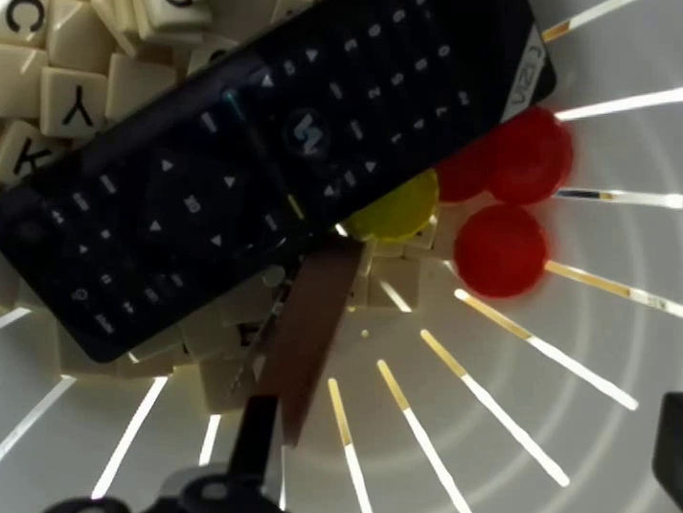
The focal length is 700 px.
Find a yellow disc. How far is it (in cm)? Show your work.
Pixel: (400, 209)
Opposite edges: (360, 239), (438, 192)
Apparent span = sqrt((438 - 360)**2 + (239 - 192)**2) = 91 px
Actual span ~ 2.9 cm
Distance = focal length * actual span / apparent span = 700 * 2.9 / 91 = 22.3 cm
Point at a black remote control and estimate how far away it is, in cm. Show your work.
Pixel: (183, 198)
Opposite edges: (224, 58), (328, 229)
Apparent span = sqrt((328 - 224)**2 + (229 - 58)**2) = 200 px
Actual span ~ 5.4 cm
Distance = focal length * actual span / apparent span = 700 * 5.4 / 200 = 18.9 cm
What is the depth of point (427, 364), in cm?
25.0
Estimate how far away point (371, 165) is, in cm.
20.2
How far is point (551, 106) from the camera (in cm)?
22.1
